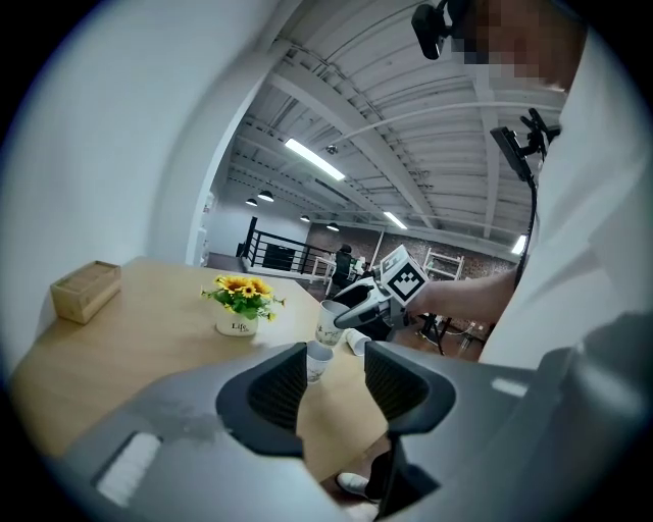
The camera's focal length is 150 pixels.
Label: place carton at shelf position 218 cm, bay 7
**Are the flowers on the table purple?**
No, the flowers are yellow.

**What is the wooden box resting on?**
On the table

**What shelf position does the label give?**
218 cm

**For this image, determine the depth of the spot at x=443, y=190.**
2.5 m.

**camera to the small cup near x=318, y=362 distance pls**
0.3 m.

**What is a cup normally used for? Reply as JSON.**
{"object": "cup", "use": "holding drinks"}

